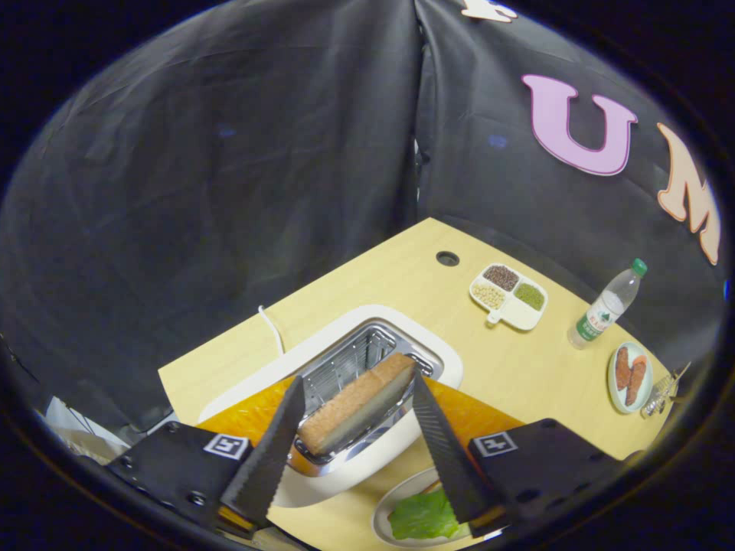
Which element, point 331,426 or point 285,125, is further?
point 285,125

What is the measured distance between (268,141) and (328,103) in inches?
7.20

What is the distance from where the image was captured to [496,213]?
2.061ft

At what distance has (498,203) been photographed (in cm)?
60.5

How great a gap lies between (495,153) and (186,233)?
0.79 meters

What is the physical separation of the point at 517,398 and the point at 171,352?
872 mm

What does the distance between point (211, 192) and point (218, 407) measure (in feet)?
1.64

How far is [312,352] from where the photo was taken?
0.600 feet

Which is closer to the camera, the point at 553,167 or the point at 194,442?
the point at 194,442

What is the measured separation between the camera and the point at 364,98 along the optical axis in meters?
0.48

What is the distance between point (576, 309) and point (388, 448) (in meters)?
0.55

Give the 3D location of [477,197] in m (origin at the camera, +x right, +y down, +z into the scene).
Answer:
(0.314, -0.258, 0.640)

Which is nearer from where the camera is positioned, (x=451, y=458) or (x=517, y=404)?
(x=451, y=458)

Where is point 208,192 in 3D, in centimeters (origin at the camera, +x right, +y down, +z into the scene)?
(-34.3, -21.1, 43.8)

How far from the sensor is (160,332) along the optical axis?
506mm

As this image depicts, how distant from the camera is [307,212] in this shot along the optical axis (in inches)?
24.81

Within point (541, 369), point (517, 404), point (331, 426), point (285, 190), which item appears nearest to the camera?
point (331, 426)

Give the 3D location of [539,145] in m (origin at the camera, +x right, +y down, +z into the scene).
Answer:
(0.423, -0.375, 0.426)

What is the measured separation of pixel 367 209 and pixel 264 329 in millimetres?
489

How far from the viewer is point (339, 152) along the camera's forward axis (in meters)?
0.57

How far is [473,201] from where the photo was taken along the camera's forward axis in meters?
0.66

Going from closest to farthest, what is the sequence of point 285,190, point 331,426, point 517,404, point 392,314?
point 331,426 → point 392,314 → point 517,404 → point 285,190

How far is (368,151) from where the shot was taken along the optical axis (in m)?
0.60
